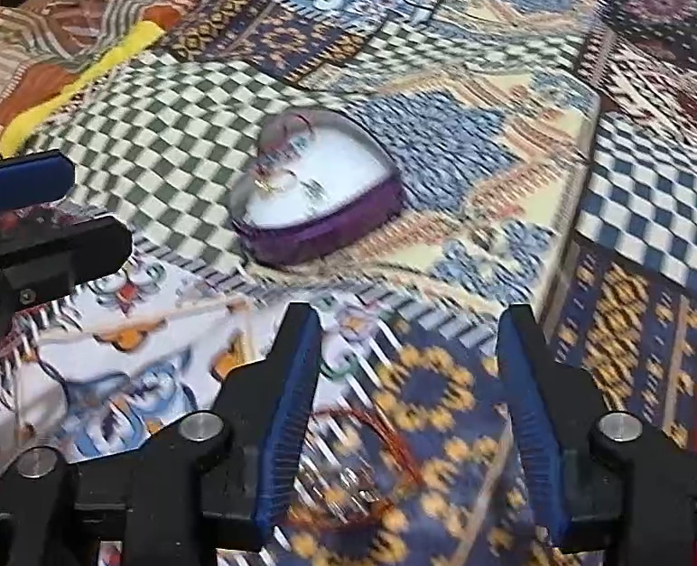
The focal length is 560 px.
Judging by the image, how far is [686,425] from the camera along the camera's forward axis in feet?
0.72

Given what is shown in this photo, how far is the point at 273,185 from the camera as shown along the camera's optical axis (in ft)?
1.08

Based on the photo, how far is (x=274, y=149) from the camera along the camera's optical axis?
1.136 ft

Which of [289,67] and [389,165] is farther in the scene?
[289,67]

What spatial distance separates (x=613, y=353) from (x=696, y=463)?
0.19 m

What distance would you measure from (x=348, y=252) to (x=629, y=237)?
0.514 feet

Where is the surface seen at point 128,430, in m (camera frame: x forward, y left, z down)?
(0.229, 0.097, 0.068)

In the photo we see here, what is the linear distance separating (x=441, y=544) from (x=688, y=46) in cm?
57.5

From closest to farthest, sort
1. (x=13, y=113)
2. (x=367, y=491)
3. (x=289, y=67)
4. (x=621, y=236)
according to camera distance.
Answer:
(x=367, y=491) → (x=621, y=236) → (x=289, y=67) → (x=13, y=113)

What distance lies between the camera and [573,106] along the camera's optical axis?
13.44 inches

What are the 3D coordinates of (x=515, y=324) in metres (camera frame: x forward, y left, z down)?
(0.110, -0.034, 0.009)

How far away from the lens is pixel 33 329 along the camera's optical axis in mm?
295

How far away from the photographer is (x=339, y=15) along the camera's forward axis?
20.55 inches

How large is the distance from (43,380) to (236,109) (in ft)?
0.79

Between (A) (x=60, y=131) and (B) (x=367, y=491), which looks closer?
(B) (x=367, y=491)

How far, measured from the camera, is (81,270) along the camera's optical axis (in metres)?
0.15

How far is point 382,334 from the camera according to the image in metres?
0.25

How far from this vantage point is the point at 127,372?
0.28 metres

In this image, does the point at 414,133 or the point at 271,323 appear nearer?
the point at 271,323

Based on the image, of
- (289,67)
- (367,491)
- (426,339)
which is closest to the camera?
(367,491)

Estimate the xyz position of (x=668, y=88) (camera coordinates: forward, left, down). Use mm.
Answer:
(400, -274, -159)

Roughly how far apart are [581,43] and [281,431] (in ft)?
1.50

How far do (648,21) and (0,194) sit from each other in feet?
2.15
